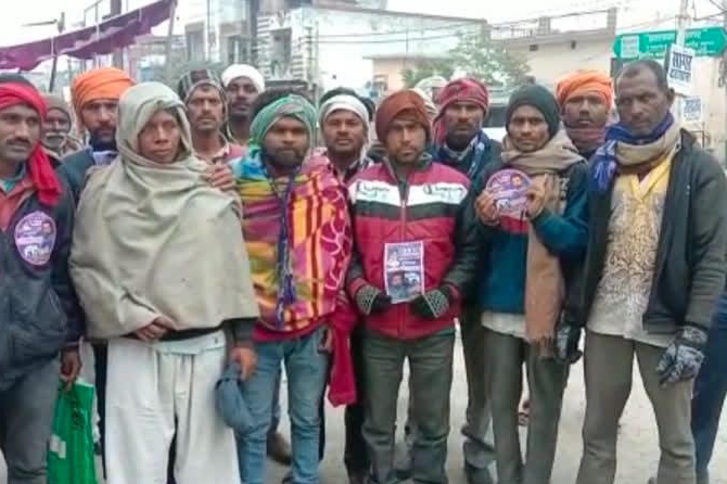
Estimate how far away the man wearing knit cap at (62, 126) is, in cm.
402.0
